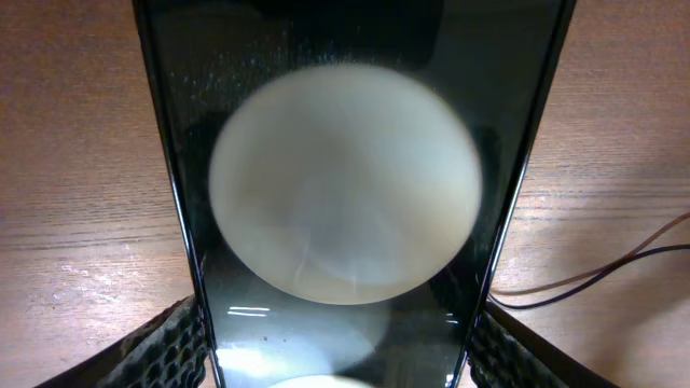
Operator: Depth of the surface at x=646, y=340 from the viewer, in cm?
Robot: Its depth is about 37.2 centimeters.
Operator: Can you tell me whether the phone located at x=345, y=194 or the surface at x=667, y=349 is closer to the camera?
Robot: Pretty sure it's the phone located at x=345, y=194.
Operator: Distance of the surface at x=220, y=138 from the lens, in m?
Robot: It's 0.071 meters away.
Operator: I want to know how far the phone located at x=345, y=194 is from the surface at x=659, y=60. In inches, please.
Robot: About 11.4 inches apart.
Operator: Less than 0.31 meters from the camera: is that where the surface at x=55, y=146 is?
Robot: yes
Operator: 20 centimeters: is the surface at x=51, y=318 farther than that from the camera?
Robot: yes
